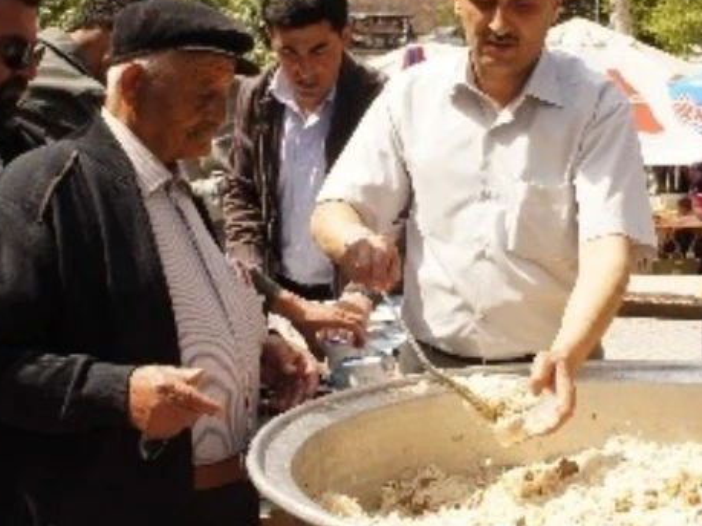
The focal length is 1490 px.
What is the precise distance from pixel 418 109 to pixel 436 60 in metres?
0.12

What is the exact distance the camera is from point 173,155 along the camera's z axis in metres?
2.86

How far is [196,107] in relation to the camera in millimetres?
2830

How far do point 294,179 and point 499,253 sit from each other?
1.68 m

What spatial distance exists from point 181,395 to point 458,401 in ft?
2.36

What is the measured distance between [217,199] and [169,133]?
2.53 m

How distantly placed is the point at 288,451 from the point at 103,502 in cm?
37

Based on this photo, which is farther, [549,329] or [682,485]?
[549,329]

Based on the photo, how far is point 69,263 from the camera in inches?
106

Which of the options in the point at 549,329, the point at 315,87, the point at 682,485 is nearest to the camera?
the point at 682,485

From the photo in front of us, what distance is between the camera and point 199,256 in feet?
9.58

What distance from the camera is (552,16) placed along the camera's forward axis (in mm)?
3271

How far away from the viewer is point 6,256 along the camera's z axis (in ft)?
8.76

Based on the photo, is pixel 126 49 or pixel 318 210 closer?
pixel 126 49

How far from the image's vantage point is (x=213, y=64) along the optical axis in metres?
2.82

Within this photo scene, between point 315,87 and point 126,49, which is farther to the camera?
point 315,87

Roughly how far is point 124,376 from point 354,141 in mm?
1100

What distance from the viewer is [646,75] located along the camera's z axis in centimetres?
1395

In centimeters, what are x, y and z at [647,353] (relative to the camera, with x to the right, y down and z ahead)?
(211, 65, 1049)

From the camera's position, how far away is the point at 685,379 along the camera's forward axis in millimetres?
2982

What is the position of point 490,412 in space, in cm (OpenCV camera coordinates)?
(26, 28, 276)

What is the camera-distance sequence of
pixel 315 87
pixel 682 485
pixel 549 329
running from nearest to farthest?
pixel 682 485 < pixel 549 329 < pixel 315 87

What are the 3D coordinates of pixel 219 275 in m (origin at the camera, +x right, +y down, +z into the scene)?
(-0.25, 0.02, 2.96)
